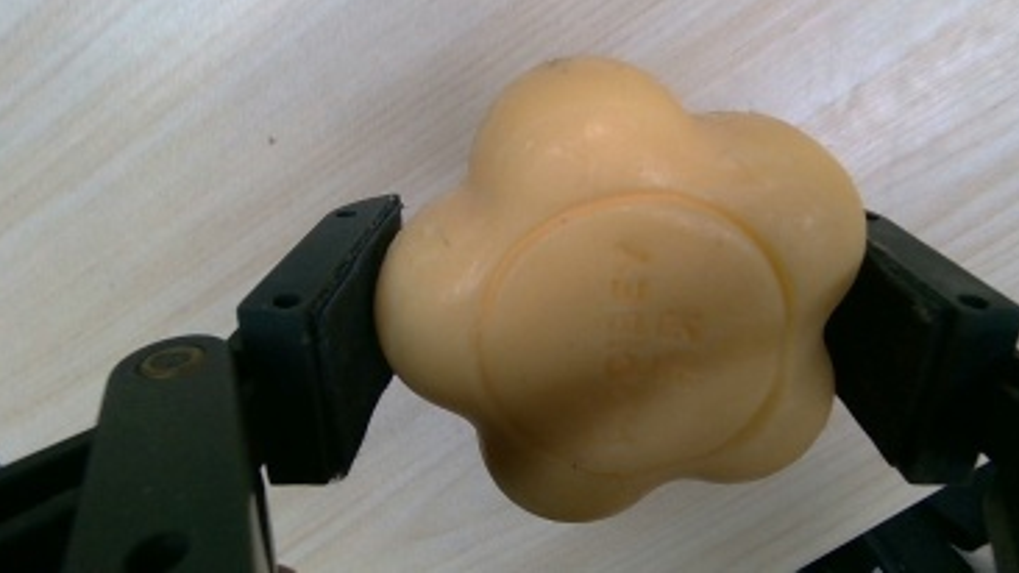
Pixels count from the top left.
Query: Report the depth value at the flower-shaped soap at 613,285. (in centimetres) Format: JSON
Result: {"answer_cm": 7.1}
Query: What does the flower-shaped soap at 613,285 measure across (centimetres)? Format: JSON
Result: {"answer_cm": 6.3}
